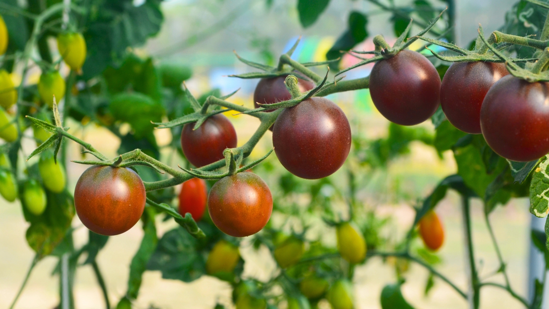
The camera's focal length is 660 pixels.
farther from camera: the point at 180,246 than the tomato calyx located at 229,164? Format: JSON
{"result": true}

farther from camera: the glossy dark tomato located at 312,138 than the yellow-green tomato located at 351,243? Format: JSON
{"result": false}

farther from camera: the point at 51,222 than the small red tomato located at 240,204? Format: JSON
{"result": true}

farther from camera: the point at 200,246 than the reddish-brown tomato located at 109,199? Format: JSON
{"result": true}

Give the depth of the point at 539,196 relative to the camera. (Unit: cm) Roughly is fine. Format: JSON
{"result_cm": 28}

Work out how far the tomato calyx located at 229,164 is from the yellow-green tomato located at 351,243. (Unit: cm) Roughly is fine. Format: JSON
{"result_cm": 34}

